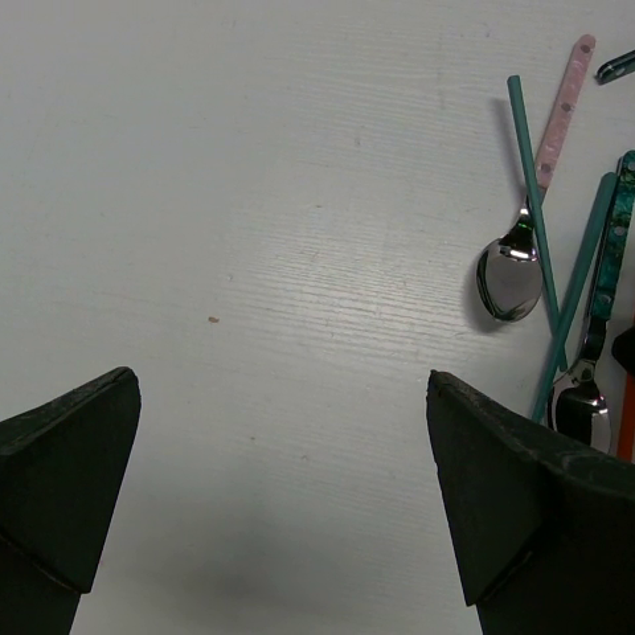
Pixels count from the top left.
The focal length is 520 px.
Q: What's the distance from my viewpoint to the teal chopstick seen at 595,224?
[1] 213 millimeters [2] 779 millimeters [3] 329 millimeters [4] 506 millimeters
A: [3]
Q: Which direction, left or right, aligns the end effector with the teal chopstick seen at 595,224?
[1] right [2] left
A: [1]
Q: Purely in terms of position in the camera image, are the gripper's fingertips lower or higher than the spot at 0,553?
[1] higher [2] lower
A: [1]
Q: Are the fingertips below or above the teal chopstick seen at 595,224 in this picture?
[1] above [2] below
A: [2]
